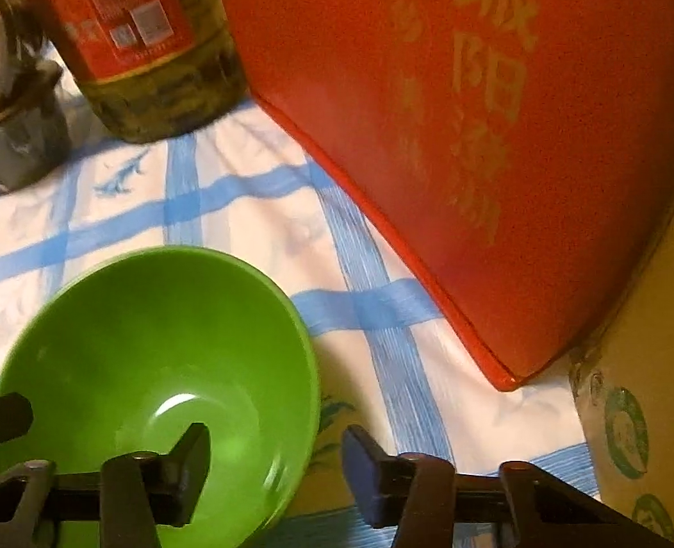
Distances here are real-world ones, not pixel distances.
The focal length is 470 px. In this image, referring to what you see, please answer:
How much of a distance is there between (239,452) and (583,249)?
173 mm

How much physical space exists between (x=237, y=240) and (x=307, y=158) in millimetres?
84

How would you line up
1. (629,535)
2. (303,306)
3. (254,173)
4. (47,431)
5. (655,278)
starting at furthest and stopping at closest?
(254,173), (303,306), (47,431), (655,278), (629,535)

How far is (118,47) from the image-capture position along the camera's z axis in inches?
12.29

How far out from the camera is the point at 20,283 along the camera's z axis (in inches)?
12.31

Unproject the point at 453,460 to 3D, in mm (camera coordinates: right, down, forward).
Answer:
(58, 87, 213)

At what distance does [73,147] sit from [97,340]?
28.2cm

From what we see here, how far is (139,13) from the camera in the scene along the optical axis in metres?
0.30

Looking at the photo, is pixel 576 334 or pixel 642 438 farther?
pixel 576 334

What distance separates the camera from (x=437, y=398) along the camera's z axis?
233 mm

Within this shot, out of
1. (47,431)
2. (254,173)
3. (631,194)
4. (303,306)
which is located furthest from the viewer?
(254,173)

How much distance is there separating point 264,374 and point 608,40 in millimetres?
183

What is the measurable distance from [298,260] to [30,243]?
0.761 feet

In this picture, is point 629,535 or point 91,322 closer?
point 629,535

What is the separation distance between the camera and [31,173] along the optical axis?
1.225 feet

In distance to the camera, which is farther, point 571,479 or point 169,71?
point 169,71

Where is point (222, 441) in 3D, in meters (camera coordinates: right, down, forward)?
(-0.055, 0.081, 0.219)

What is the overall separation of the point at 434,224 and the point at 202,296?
0.11 metres

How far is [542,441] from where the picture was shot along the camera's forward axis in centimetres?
21.6

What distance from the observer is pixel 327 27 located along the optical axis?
20.6cm

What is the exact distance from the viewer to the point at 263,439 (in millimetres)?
213

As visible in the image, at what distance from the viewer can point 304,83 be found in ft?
0.91

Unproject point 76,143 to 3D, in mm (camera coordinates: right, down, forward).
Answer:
(-249, -135, 409)
